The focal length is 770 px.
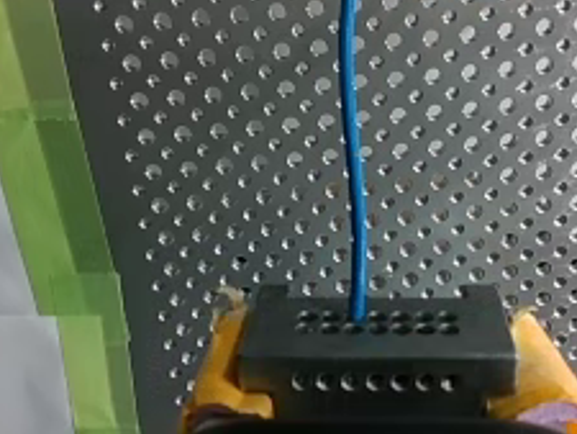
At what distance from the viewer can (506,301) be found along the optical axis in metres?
0.464

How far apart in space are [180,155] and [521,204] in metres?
0.196

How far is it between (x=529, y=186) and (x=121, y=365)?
0.271m

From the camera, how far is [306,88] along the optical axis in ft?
1.381

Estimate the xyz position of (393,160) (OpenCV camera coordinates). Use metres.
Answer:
(0.059, -0.032, 0.432)

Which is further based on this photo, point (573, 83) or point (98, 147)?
point (98, 147)

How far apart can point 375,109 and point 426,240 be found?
0.275 ft

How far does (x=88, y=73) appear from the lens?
0.427 m

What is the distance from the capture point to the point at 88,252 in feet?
1.522

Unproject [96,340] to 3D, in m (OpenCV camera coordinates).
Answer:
(-0.116, 0.075, 0.484)

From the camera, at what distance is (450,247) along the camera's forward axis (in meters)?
0.449

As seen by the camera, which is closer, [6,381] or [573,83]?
[573,83]

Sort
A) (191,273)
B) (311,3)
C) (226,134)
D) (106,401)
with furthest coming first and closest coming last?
1. (106,401)
2. (191,273)
3. (226,134)
4. (311,3)

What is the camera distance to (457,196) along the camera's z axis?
441 millimetres

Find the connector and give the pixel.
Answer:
(375, 329)

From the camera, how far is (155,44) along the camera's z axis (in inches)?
16.50

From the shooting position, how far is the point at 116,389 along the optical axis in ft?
1.626

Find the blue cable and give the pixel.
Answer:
[355,137]

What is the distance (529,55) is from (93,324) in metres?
0.299
